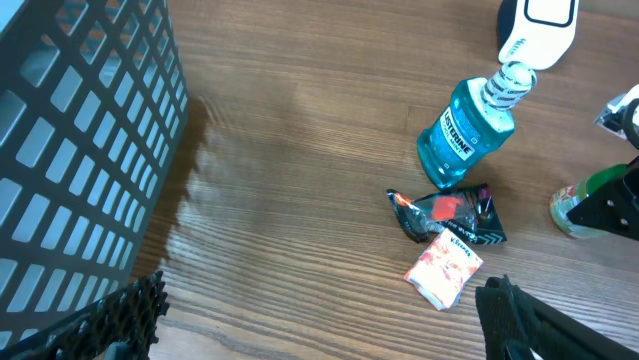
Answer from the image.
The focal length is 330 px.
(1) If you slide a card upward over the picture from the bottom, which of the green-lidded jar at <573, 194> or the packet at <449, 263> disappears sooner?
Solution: The packet.
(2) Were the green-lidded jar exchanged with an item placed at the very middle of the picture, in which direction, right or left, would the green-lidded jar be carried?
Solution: Left.
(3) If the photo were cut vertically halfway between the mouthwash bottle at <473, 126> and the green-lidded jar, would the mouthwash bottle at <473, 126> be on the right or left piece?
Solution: Left.
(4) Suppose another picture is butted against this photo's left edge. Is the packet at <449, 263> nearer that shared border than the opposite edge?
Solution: No.
